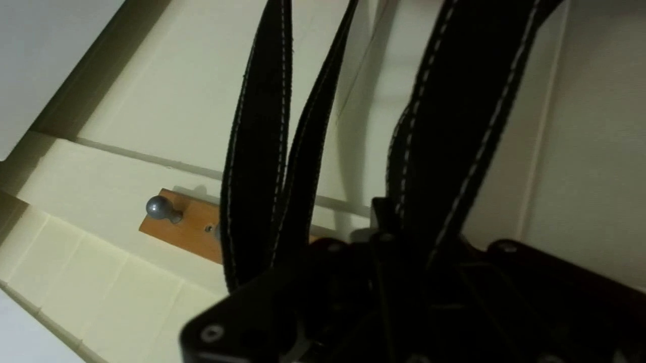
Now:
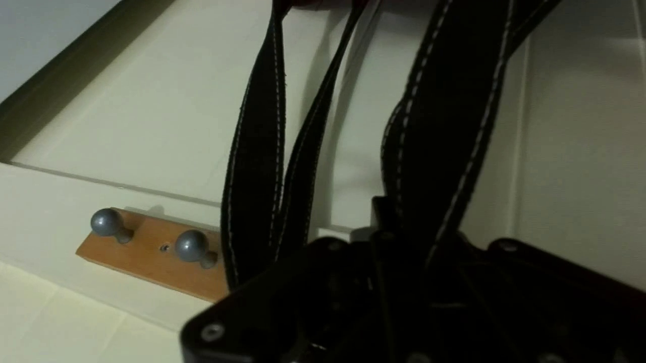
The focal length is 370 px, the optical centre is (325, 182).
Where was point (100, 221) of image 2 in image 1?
[153, 207]
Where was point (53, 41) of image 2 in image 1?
[94, 20]
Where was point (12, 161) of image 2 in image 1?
[78, 137]
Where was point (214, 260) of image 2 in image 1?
hidden
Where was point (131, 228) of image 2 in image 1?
[180, 209]
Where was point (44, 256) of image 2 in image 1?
[115, 228]
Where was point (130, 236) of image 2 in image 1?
[180, 216]
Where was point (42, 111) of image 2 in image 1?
[95, 86]
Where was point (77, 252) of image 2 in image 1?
[140, 229]
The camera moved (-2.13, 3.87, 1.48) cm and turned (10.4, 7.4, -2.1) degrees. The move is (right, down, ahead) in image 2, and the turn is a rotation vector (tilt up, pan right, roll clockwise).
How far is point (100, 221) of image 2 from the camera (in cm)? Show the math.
Match in image 1: (153, 207)
Lens distortion: small
Without the rotation = (153, 207) rotated by (-10.4, -7.4, 2.1) degrees = (82, 273)
Shift in y = 273 - 221 = 52 px
Pixels from centre = 273 - 182 = 91 px
Depth = (focal length * move down - pixels from centre * move ahead) / shift = (370 * 3.87 - 91 * 1.48) / 52 = (1431.9 - 134.68) / 52 = 1297.22 / 52 = 24.9 cm
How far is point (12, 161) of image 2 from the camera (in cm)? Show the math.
Match in image 1: (78, 137)
Lens distortion: small
Without the rotation = (78, 137) rotated by (-10.4, -7.4, 2.1) degrees = (5, 193)
Shift in y = 193 - 161 = 32 px
Pixels from centre = 193 - 182 = 11 px
Depth = (focal length * move down - pixels from centre * move ahead) / shift = (370 * 3.87 - 11 * 1.48) / 32 = (1431.9 - 16.28) / 32 = 1415.62 / 32 = 44.2 cm
